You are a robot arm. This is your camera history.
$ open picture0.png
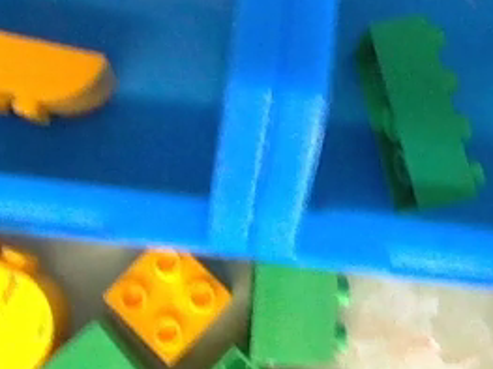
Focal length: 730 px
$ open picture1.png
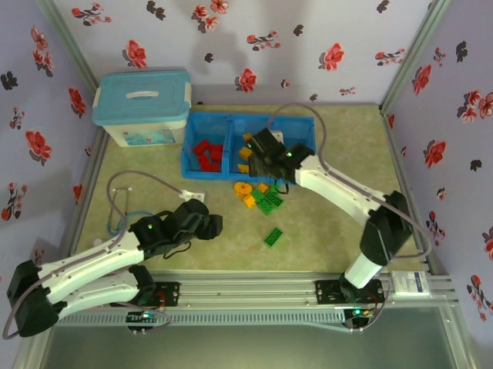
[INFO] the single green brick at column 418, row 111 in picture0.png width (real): 29 millimetres
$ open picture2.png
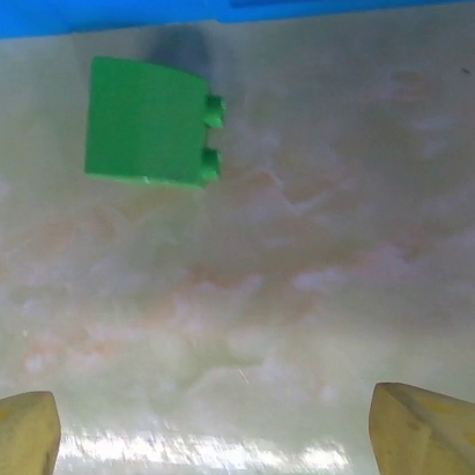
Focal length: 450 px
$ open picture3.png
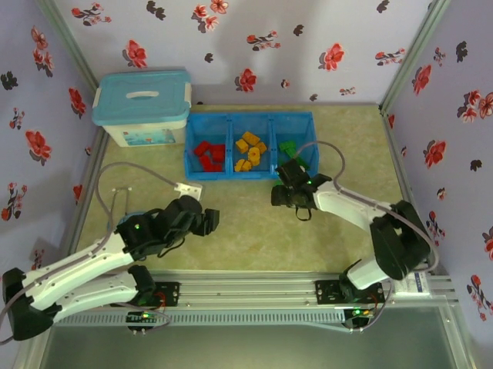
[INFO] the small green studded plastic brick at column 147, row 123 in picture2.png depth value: 123 millimetres
